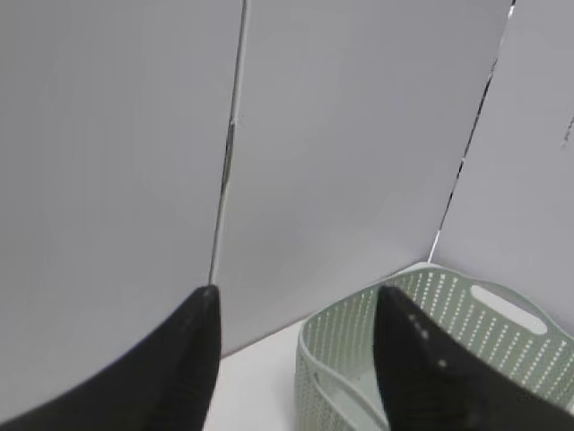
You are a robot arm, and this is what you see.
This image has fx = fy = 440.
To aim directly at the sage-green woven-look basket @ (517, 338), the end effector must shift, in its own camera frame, down.
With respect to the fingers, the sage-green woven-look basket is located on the right.
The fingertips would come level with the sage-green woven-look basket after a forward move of 21.1 cm.
